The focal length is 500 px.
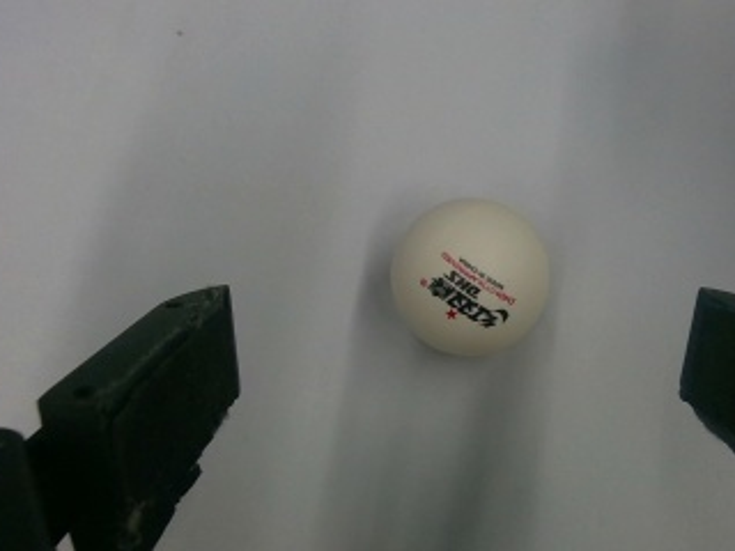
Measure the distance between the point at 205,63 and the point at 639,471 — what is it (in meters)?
0.190

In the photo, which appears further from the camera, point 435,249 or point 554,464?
point 554,464

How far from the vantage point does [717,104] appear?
15.2cm

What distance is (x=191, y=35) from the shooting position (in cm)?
18.1

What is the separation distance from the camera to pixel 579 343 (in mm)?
142

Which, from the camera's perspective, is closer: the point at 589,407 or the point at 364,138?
the point at 589,407

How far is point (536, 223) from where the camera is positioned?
151 millimetres

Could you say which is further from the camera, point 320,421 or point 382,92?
point 382,92

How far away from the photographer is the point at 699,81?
15.4 cm

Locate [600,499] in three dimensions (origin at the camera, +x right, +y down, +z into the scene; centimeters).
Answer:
(6.5, 6.2, 13.2)

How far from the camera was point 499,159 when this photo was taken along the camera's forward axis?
15.7cm

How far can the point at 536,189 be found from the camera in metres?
0.153

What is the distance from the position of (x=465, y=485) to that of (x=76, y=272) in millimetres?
136

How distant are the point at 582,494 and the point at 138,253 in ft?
0.497

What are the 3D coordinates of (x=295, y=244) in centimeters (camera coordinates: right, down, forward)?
(-2.2, -1.0, 15.9)

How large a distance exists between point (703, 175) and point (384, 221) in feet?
0.336

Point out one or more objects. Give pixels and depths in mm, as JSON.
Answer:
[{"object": "ball", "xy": [472, 276], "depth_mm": 110}]

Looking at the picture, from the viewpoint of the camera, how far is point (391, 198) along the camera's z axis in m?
0.159
